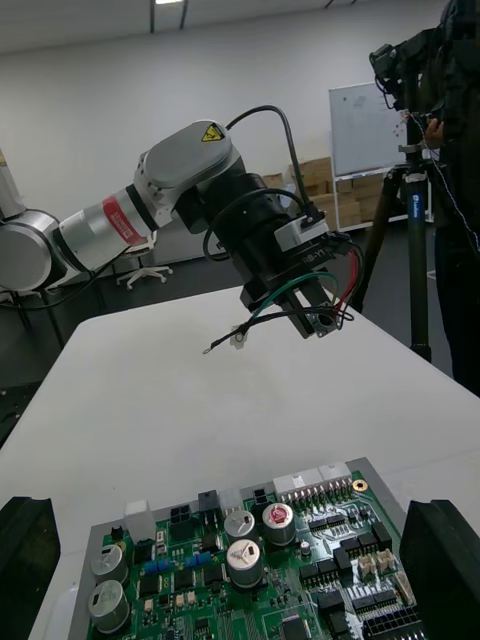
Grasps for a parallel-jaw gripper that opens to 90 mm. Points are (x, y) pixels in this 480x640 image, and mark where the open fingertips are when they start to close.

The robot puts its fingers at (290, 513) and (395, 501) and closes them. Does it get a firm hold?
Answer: No

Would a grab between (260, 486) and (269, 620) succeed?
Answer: No

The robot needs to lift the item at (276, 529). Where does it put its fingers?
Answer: [[210, 560], [318, 536]]

